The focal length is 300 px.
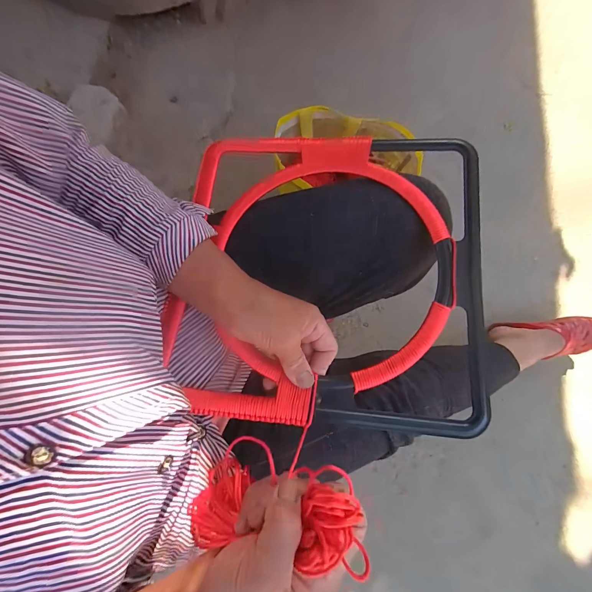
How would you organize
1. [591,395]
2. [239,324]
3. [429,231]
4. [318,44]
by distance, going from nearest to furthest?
[239,324] → [429,231] → [591,395] → [318,44]

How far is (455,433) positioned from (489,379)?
36.0cm

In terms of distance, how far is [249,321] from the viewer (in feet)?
0.886

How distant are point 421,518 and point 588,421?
47.6 centimetres

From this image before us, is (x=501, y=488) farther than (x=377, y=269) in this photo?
Yes

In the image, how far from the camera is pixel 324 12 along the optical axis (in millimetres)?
1102

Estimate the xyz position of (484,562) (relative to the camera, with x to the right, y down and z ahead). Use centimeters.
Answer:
(39.6, 56.0, 63.5)

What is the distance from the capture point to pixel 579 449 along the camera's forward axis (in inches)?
27.98

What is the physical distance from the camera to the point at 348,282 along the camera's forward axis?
1.229ft

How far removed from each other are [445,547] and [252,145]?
0.849 m

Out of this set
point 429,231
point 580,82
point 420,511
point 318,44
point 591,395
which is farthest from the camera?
point 580,82

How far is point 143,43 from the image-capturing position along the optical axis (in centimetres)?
102.0

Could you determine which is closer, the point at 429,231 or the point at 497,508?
the point at 429,231

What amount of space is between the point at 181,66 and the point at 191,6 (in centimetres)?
16.3

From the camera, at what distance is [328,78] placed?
1.290 m

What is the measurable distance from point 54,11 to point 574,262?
1.769m

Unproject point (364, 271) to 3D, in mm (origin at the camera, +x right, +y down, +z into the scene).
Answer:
(82, -30, 364)

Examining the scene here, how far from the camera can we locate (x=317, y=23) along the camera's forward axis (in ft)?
3.676

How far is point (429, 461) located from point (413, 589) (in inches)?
9.44

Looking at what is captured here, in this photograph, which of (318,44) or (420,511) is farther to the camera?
(318,44)

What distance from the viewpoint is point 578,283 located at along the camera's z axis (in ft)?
2.527

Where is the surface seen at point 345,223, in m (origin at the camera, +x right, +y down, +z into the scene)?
(0.056, -0.082, 0.344)

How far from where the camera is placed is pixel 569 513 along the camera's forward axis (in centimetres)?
66.8
